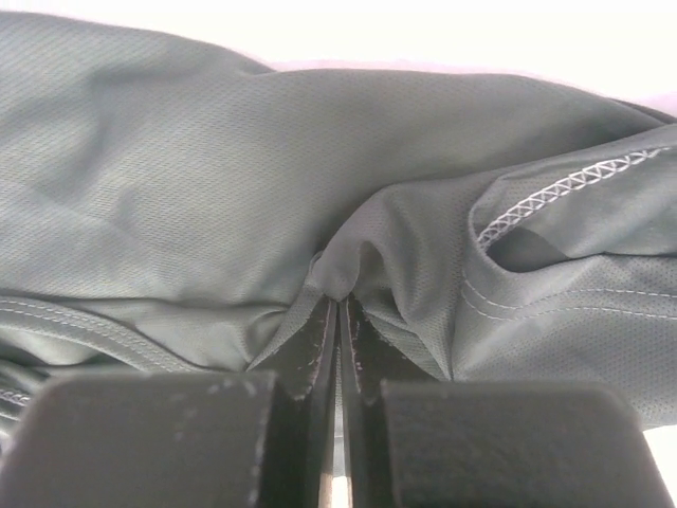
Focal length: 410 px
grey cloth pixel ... (x=339, y=277)
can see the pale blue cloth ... nope
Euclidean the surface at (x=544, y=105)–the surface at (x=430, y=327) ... 7 centimetres
